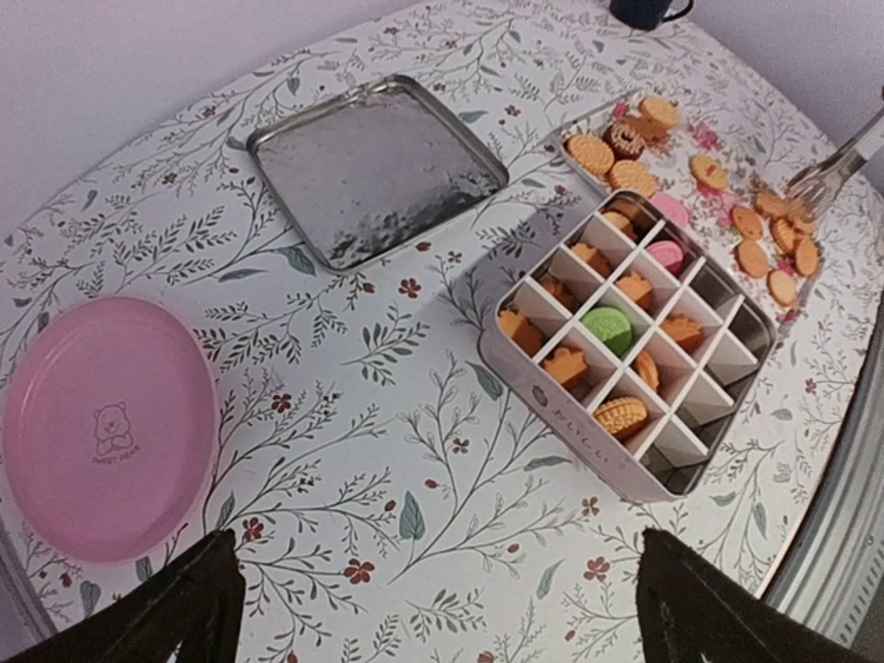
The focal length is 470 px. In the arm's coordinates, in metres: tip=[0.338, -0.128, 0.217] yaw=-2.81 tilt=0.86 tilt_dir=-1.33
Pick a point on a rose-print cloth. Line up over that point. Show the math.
Rose-print cloth: pixel (412, 521)
Spot straight below the gripper: (406, 532)
Gap right in the picture ≈ 0.004 m
Gap up in the picture ≈ 0.007 m
Picture right, in the arm's axes = (cos(yaw), sin(yaw)) = (cos(-2.81), sin(-2.81)) = (-0.946, -0.326)
Picture up, in the arm's axes = (-sin(yaw), cos(yaw)) = (0.326, -0.946)
Move = gap right × picture right + gap up × picture up = 0.004 × (-0.946, -0.326) + 0.007 × (0.326, -0.946) = (-0.002, -0.008) m
Target = tip + move = (0.338, -0.128) + (-0.002, -0.008) = (0.336, -0.136) m
Distance to move = √((-0.002)² + (-0.008)²) = 0.008 m
Lined up to begin with (within 0.02 m)? 0.008 < 0.02, so yes
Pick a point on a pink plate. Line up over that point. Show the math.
Pink plate: pixel (108, 417)
Spot straight below the gripper: (406, 532)
Gap right in the picture ≈ -0.226 m
Gap up in the picture ≈ 0.061 m
Picture right, in the arm's axes = (cos(yaw), sin(yaw)) = (cos(-2.81), sin(-2.81)) = (-0.946, -0.326)
Picture up, in the arm's axes = (-sin(yaw), cos(yaw)) = (0.326, -0.946)
Move = gap right × picture right + gap up × picture up = -0.226 × (-0.946, -0.326) + 0.061 × (0.326, -0.946) = (0.234, 0.016) m
Target = tip + move = (0.338, -0.128) + (0.234, 0.016) = (0.572, -0.112) m
Distance to move = √(0.234² + 0.016²) = 0.235 m
Lined up to begin with (within 0.02 m)? 0.235 ≥ 0.02, so no
